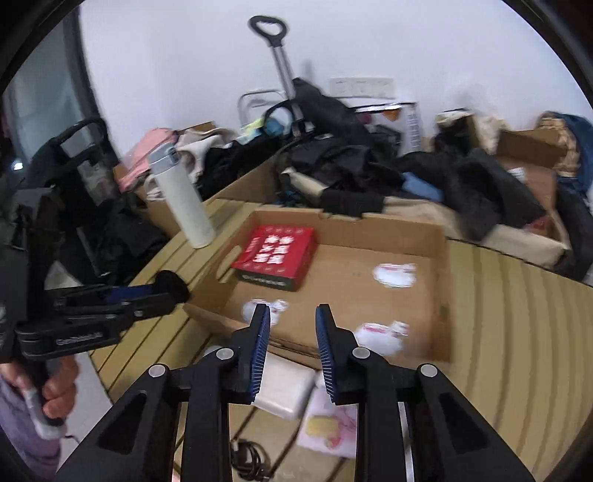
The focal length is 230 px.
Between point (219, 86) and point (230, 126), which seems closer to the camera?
point (219, 86)

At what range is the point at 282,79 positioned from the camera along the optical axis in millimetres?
569

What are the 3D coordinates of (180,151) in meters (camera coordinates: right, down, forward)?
(-0.336, -0.300, 0.581)

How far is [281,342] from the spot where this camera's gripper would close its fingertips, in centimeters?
10.8

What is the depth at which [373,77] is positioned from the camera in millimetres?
614

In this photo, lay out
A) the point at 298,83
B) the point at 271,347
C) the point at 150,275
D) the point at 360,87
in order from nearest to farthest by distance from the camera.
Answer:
1. the point at 271,347
2. the point at 150,275
3. the point at 298,83
4. the point at 360,87

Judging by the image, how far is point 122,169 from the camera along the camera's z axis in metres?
1.122

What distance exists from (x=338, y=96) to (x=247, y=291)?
81.6 cm

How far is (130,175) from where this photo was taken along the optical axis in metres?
1.022

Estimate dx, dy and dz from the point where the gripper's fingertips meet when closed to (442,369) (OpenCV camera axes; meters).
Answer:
(0.132, 0.068, 0.019)

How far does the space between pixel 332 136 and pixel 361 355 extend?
68.9cm

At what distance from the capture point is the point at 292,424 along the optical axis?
0.199 meters

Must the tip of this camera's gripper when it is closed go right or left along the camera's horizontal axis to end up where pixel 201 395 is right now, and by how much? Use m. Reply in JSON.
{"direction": "left", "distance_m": 0.030}

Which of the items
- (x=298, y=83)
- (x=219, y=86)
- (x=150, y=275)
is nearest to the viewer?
(x=150, y=275)

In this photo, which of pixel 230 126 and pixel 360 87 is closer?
pixel 360 87

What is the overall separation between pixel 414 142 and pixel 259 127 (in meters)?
0.536

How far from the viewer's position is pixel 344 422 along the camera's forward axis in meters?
0.175

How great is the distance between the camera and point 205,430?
4.5 cm

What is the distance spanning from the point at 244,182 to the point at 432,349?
0.643 meters

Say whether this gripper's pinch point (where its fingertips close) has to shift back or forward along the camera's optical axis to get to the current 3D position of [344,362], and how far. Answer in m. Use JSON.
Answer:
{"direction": "back", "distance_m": 0.055}

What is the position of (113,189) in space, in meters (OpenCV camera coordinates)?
(-1.194, -0.416, 1.144)

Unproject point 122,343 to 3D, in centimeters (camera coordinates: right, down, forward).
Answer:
(-31.9, 17.4, 31.5)

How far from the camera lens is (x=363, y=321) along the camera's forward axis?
27.3 centimetres

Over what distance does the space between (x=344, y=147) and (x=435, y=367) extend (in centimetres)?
55.0

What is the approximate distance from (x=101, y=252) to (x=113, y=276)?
0.105 m

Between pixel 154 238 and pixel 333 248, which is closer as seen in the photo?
pixel 333 248

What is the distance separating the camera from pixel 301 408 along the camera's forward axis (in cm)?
19.7
